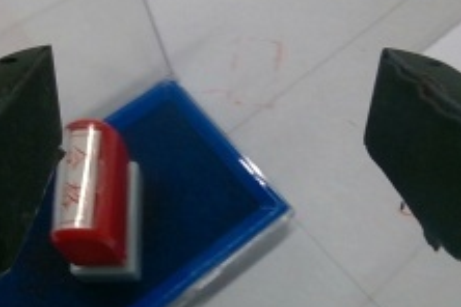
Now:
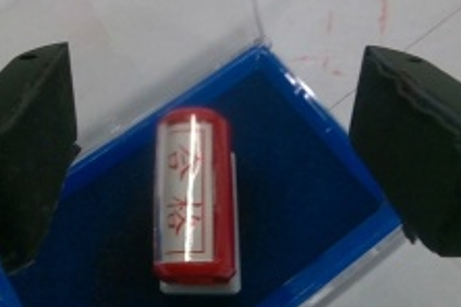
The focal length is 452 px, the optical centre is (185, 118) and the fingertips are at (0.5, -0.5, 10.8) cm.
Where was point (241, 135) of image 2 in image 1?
[150, 152]
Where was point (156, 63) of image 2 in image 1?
[87, 97]
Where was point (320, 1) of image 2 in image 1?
[227, 45]
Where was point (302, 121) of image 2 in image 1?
[201, 140]
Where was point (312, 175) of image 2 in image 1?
[207, 183]
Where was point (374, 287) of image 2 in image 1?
[259, 276]
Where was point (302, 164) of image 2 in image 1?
[199, 175]
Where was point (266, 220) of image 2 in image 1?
[167, 220]
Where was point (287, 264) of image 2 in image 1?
[181, 254]
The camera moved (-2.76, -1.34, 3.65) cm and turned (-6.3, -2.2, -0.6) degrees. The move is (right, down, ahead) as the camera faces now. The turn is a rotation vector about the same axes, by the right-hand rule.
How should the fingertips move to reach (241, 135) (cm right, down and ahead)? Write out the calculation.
Match in image 1: (150, 152)
Lens distortion: small
Without the rotation = (150, 152) rotated by (6.3, 2.2, 0.6) degrees = (167, 102)
Shift in x = 167 − 241 = -74 px
Pixels from centre = 167 − 185 = -18 px
Depth = (focal length × move right − pixels from centre × move ahead) / shift = (452 × (-2.76) − (-18) × 3.65) / (-74) = (-1247.52 − (-65.7)) / (-74) = -1181.82 / (-74) = 16.0 cm
Right of the camera = (x − centre x) × depth / focal length = (241 − 185) × 16.0 / 452 = 2.0 cm
Down from the camera = (y − centre y) × depth / focal length = (135 − 118) × 16.0 / 452 = 0.6 cm
From the fingertips = (right, down, depth) − fingertips = (2.0, 0.6, 16.0) − (0.5, -0.5, 10.8) = (1.5, 1.1, 5.2) cm
If I closed now, would that point be between the fingertips? no
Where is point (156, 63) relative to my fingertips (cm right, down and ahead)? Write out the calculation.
Match in image 1: (87, 97)
Lens distortion: small
Without the rotation = (87, 97) rotated by (6.3, 2.2, 0.6) degrees = (105, 46)
Shift in x = 105 − 156 = -51 px
Pixels from centre = 105 − 185 = -80 px
Depth = (focal length × move right − pixels from centre × move ahead) / shift = (452 × (-2.76) − (-80) × 3.65) / (-51) = (-1247.52 − (-292)) / (-51) = -955.52 / (-51) = 18.7 cm
Right of the camera = (x − centre x) × depth / focal length = (156 − 185) × 18.7 / 452 = -1.2 cm
Down from the camera = (y − centre y) × depth / focal length = (63 − 118) × 18.7 / 452 = -2.3 cm
From the fingertips = (right, down, depth) − fingertips = (-1.2, -2.3, 18.7) − (0.5, -0.5, 10.8) = (-1.7, -1.8, 7.9) cm
If I closed now, would that point be between the fingertips? no
